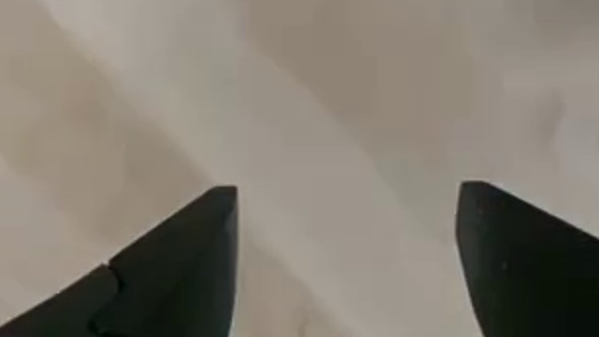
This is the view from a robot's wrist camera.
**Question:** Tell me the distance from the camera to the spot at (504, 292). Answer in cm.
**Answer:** About 9.0 cm

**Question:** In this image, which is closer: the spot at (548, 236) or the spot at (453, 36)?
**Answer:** The spot at (548, 236)

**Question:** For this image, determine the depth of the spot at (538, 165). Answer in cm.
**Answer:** About 21.4 cm

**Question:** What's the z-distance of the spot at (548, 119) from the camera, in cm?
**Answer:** About 20.9 cm

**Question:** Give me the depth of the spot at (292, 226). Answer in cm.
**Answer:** About 21.9 cm

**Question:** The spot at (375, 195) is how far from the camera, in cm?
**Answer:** About 21.6 cm

